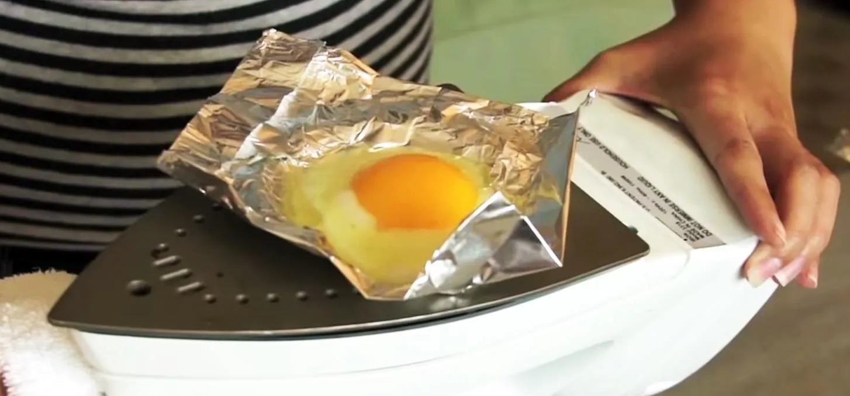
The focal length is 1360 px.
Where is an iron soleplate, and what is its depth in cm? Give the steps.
Location: (282, 278)
Endpoints: (65, 291), (648, 249)
Span in pixels = √((648 − 65)² + (291 − 249)²) = 585 px
Actual span ≈ 19.8 cm
Distance = focal length × actual span ÷ span in pixels = 1360 × 19.8 ÷ 585 = 46.0 cm
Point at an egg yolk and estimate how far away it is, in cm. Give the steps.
Location: (415, 193)
Endpoints: (351, 186), (477, 198)
Span in pixels = √((477 − 351)² + (198 − 186)²) = 127 px
Actual span ≈ 4.4 cm
Distance = focal length × actual span ÷ span in pixels = 1360 × 4.4 ÷ 127 = 47.1 cm
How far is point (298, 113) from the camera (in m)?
0.518
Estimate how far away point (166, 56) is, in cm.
58.2
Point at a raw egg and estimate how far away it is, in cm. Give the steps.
Location: (387, 205)
Endpoints: (288, 212), (492, 192)
Span in pixels = √((492 − 288)² + (212 − 192)²) = 205 px
Actual span ≈ 7.1 cm
Distance = focal length × actual span ÷ span in pixels = 1360 × 7.1 ÷ 205 = 47.1 cm
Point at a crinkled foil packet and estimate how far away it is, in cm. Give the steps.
Location: (380, 115)
Endpoints: (200, 111), (567, 203)
Span in pixels = √((567 − 200)² + (203 − 111)²) = 378 px
Actual span ≈ 14.2 cm
Distance = focal length × actual span ÷ span in pixels = 1360 × 14.2 ÷ 378 = 51.1 cm
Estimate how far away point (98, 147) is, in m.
0.603
